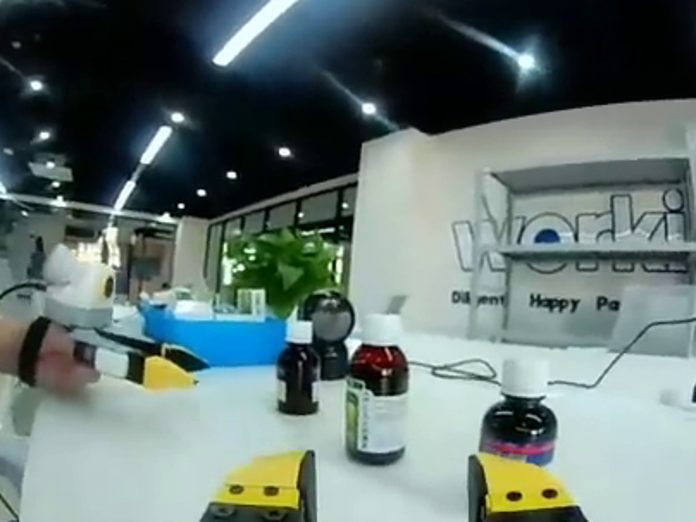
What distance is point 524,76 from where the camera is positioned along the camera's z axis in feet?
7.95

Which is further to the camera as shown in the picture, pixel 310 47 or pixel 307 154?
pixel 307 154

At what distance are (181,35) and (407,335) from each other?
2.93 meters

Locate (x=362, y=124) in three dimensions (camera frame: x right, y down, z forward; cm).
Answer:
(12.2, -143.9, 367.9)

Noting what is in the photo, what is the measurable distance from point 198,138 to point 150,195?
2.67 metres

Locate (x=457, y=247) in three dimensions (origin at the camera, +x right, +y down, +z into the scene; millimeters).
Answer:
(946, -125, 3072)

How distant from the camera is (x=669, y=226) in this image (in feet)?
5.83

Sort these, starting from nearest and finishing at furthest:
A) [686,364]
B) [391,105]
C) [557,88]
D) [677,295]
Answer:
[686,364], [677,295], [557,88], [391,105]

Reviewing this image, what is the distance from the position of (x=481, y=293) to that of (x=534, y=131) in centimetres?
146.9

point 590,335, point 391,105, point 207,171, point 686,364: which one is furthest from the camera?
point 207,171

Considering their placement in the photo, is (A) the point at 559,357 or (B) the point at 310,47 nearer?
(A) the point at 559,357

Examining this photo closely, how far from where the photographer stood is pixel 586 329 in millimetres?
2147

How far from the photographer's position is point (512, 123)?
2827 millimetres

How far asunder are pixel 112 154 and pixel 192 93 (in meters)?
2.34

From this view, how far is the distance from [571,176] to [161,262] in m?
6.29

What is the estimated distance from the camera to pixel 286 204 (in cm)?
580.1

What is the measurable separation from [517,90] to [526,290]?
1.70m

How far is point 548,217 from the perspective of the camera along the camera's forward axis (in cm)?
248.7

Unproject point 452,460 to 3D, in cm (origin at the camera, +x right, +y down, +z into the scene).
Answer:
(8.0, 16.2, 25.5)

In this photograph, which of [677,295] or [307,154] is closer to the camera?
[677,295]

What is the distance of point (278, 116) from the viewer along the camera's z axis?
370.8 cm

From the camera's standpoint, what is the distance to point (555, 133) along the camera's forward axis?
8.247ft

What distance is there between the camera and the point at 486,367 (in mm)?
647
